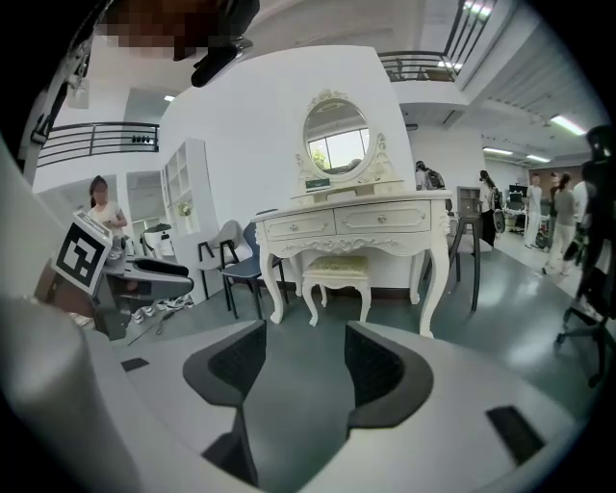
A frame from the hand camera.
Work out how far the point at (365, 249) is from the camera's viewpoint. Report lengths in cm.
100.6
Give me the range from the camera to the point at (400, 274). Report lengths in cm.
93.7
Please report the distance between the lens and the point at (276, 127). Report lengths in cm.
93.8
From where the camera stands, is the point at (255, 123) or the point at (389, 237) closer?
point at (389, 237)
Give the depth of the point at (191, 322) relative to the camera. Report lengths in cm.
106.0
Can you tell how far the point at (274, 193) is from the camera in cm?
112.4
